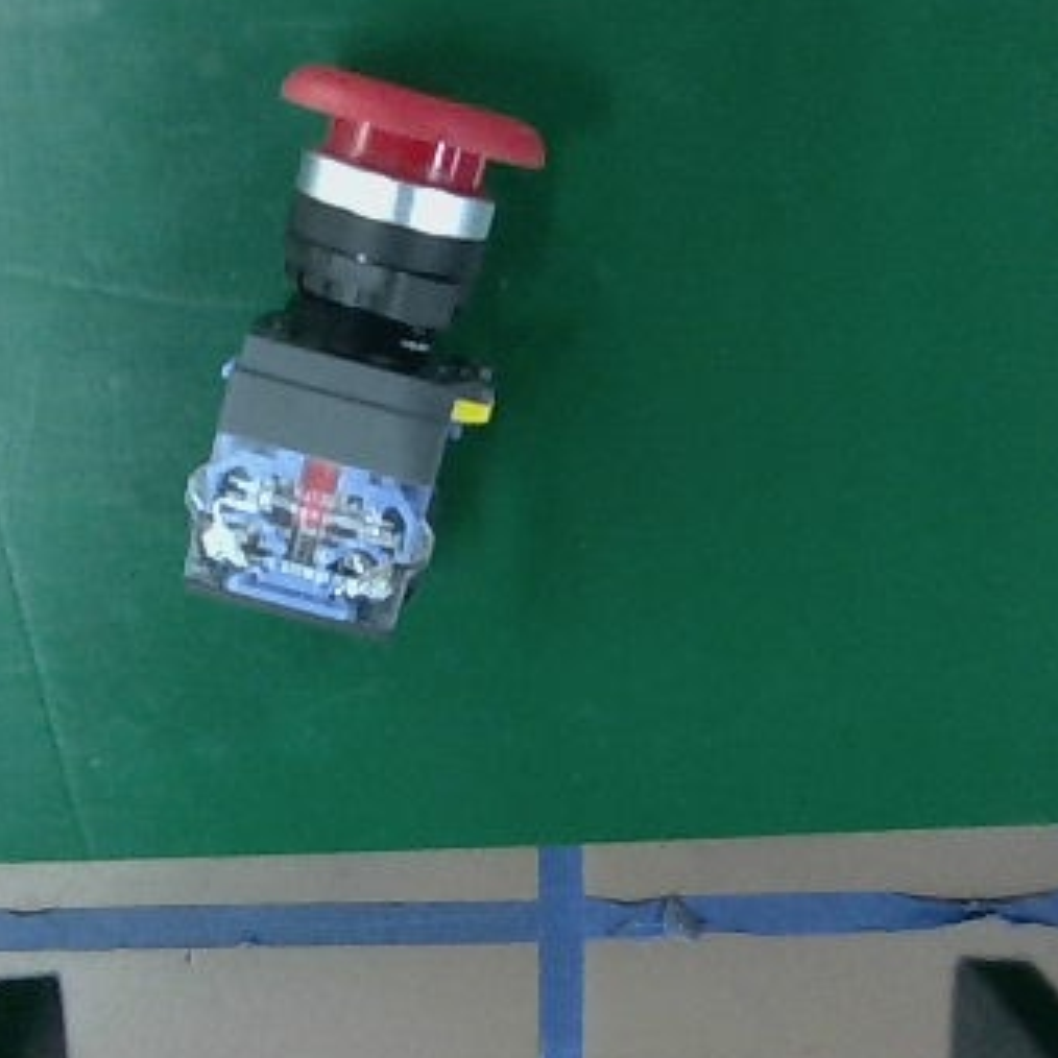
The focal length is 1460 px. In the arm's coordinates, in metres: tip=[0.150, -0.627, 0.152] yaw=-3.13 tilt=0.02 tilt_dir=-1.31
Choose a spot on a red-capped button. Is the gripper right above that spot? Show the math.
Red-capped button: at (395, 129)
Spot straight below the gripper: (467, 774)
Gap right in the image ≈ -0.009 m
Gap up in the image ≈ 0.102 m
Image right, in the arm's axes = (cos(yaw), sin(yaw)) = (cos(-3.13), sin(-3.13)) = (-1.000, -0.012)
Image up, in the arm's axes = (-sin(yaw), cos(yaw)) = (0.012, -1.000)
Move = gap right · image right + gap up · image up = -0.009 · (-1.000, -0.012) + 0.102 · (0.012, -1.000) = (0.010, -0.102) m
Target = tip + move = (0.150, -0.627) + (0.010, -0.102) = (0.160, -0.729) m
Length of the move = √(0.010² + (-0.102)²) = 0.102 m
Lined up (within 0.02 m)? 0.102 ≥ 0.02, so no
